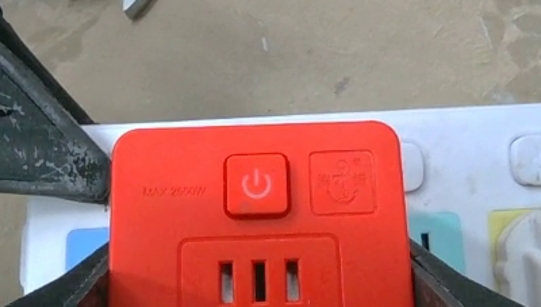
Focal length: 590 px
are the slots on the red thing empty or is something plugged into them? empty, nothing plugged in
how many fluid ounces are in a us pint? there are 16 fluid ounces in a us pint.
Estimate the camera's range to the red cube plug at (256, 273). Answer in metres. No need to be exact. Answer in JSON. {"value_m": 0.11}
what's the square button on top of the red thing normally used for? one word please switching
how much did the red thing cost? i can't tell the price from the photo.
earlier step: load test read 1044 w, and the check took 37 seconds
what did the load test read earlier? 1044 w
